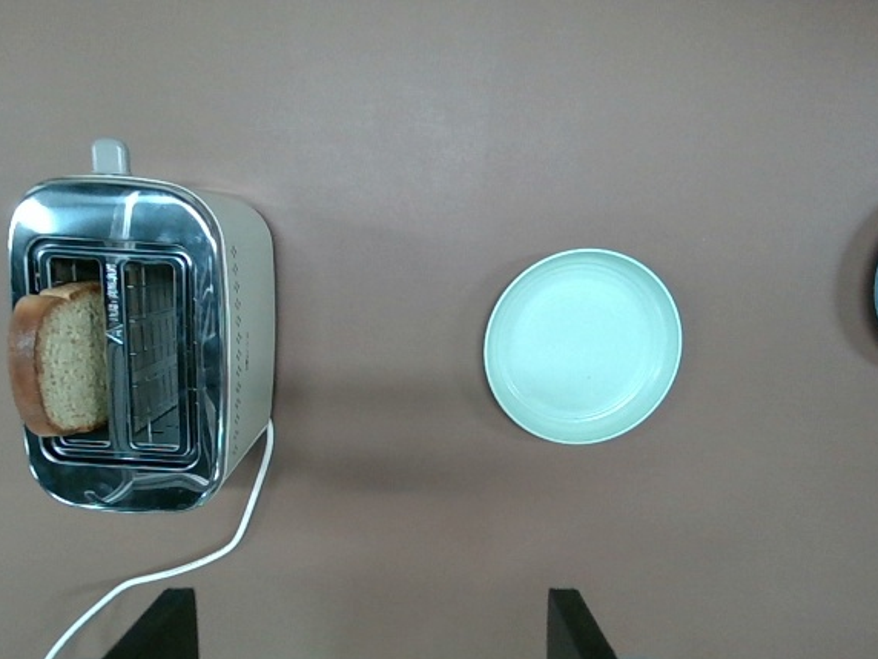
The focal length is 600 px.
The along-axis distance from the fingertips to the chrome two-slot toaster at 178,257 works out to 26.2 centimeters.
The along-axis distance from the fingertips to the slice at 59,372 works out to 24.6 centimeters.
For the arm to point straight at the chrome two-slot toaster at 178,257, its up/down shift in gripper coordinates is 12.2 centimeters up.
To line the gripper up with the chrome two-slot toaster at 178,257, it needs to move 15.4 centimeters left.
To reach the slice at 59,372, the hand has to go left.
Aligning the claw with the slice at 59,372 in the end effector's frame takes 23.3 centimeters left and 4.3 centimeters up.
